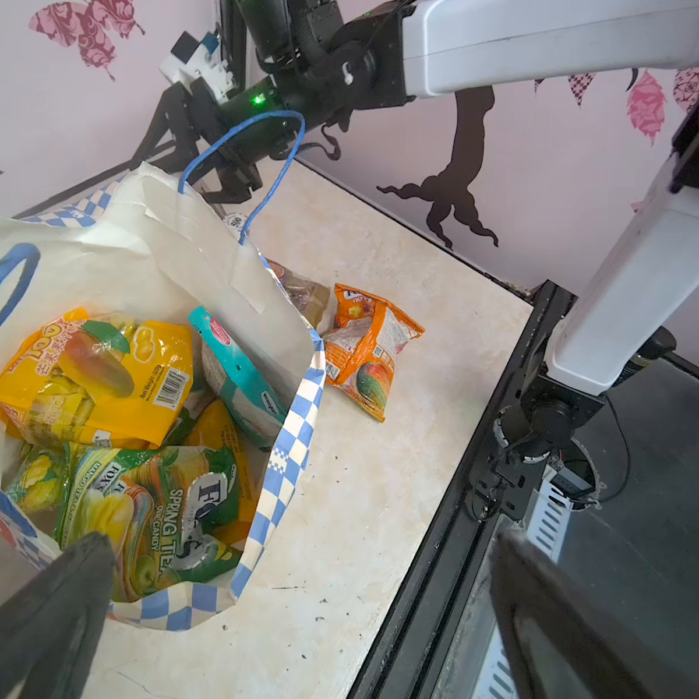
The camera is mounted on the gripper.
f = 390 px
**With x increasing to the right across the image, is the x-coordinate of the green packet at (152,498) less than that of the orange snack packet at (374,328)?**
Yes.

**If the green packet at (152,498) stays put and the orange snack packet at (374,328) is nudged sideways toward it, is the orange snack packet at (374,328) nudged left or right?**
Left.

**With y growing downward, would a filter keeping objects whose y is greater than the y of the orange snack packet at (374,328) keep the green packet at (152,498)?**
Yes.

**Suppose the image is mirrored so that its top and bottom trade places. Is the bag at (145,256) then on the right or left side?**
Left.

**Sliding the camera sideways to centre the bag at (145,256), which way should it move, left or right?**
Left.

